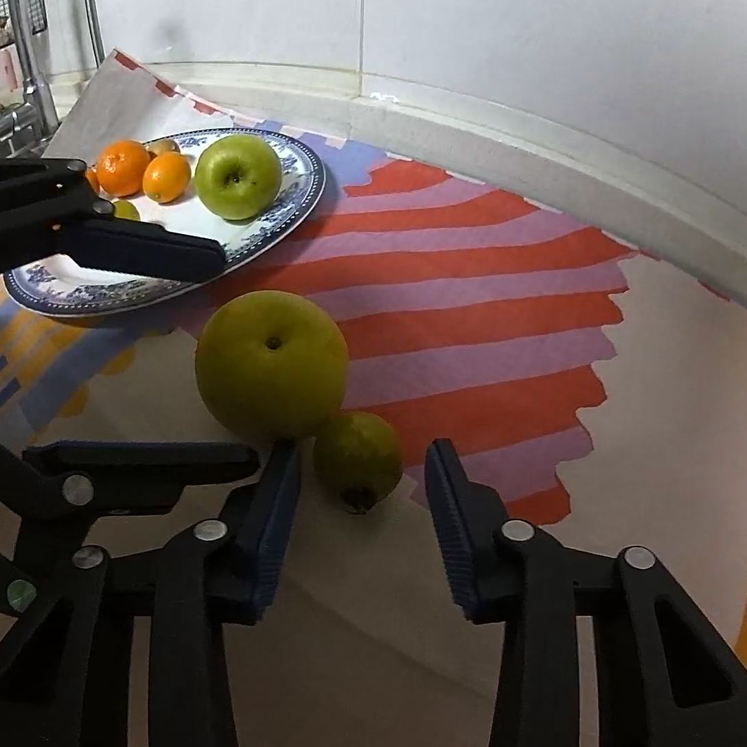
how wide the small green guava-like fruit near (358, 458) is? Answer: 2.7 centimeters.
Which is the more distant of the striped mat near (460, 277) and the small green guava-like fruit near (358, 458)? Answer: The striped mat.
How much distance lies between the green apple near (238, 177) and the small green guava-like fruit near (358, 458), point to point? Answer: 16.3 centimeters.
